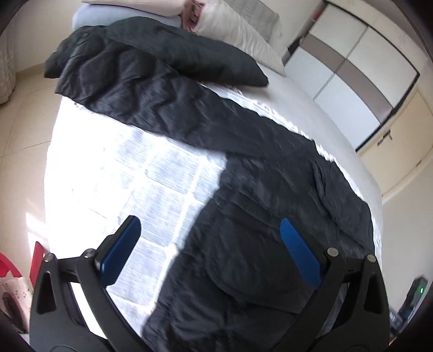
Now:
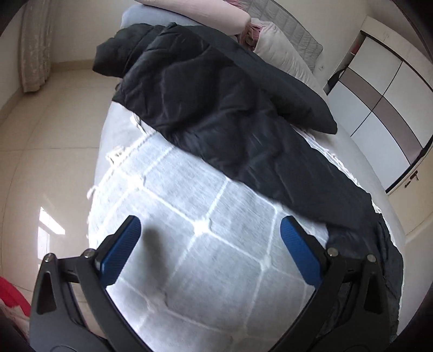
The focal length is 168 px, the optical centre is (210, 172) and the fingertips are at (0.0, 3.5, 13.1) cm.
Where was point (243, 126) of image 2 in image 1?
[137, 88]
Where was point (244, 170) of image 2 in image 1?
[132, 117]
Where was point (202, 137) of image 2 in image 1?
[106, 101]
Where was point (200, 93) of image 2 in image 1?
[104, 75]
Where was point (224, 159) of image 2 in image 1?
[118, 112]
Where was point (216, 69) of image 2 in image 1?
[116, 56]
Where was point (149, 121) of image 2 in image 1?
[76, 99]
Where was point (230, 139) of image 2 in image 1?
[124, 99]
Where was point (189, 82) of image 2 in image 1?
[96, 70]
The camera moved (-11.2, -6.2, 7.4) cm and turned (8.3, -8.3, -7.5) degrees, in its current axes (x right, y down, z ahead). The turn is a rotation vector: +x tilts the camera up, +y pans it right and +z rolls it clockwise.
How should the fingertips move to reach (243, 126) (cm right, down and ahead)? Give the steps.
Same point in image 1: (137, 88)
Lens distortion: too large to triangulate
Depth by eye: about 20.4 cm
Right of the camera: about 4.2 cm
Down from the camera: about -5.9 cm
From the fingertips = (right, down, depth) - fingertips = (4.2, -5.9, 20.4) - (0.0, 3.5, 13.1) = (4.2, -9.4, 7.3) cm
Between the fingers? no
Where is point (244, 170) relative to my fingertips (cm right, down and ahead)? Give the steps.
Same point in image 1: (132, 117)
Lens distortion: too large to triangulate
Depth by eye: about 18.3 cm
Right of the camera = (x - centre x) * depth / focal length = (244 - 210) * 18.3 / 168 = 3.7 cm
Down from the camera = (y - centre y) * depth / focal length = (170 - 172) * 18.3 / 168 = -0.2 cm
From the fingertips = (right, down, depth) - fingertips = (3.7, -0.2, 18.3) - (0.0, 3.5, 13.1) = (3.7, -3.7, 5.2) cm
Between the fingers? no
